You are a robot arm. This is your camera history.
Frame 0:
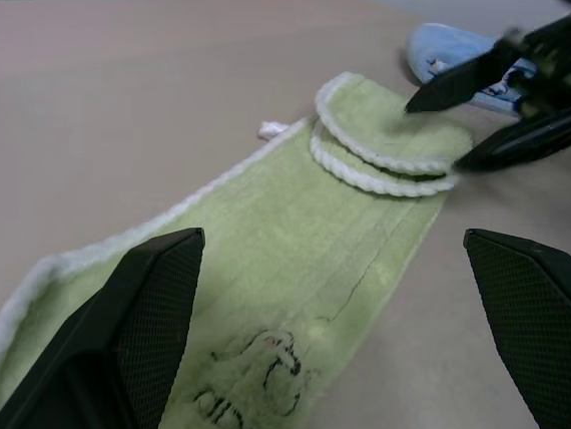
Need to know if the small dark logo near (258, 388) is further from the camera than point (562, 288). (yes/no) Yes
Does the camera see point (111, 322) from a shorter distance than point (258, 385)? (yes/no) Yes
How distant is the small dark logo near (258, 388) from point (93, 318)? I'd say 9.9 cm.
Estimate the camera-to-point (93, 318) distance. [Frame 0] I'd say 6.4 cm.
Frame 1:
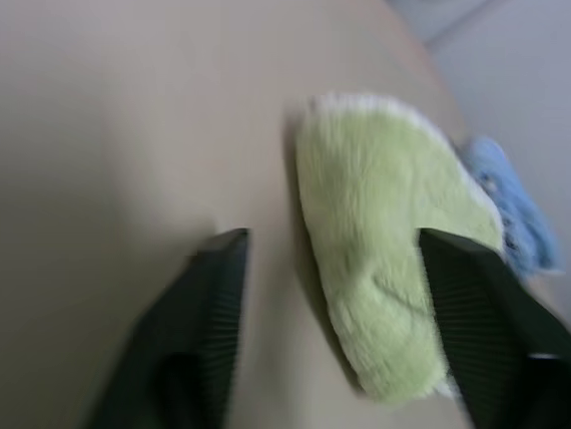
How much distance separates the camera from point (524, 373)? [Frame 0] Somewhere near 7.7 cm.
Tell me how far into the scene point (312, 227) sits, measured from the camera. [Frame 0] It's about 22.2 cm away.
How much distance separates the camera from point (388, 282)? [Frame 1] I'd say 13.0 cm.
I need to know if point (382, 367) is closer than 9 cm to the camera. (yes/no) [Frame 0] No
